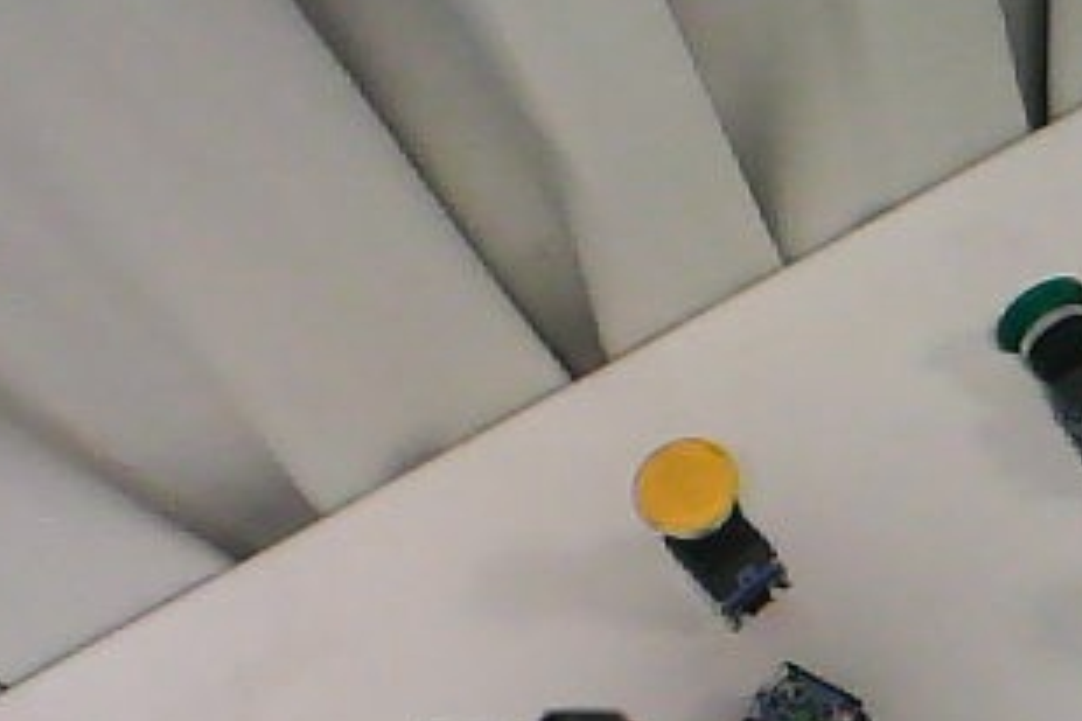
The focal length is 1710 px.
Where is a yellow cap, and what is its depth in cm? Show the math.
Position in the image: (684, 488)
Edge pixels: (635, 488), (737, 488)
Apparent size = 737 - 635 = 102 px
True size ≈ 3.7 cm
Distance = focal length · true size / apparent size = 1710 · 3.7 / 102 = 62.0 cm
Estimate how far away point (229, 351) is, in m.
0.66
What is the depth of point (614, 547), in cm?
69.8
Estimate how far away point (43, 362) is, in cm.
65.8
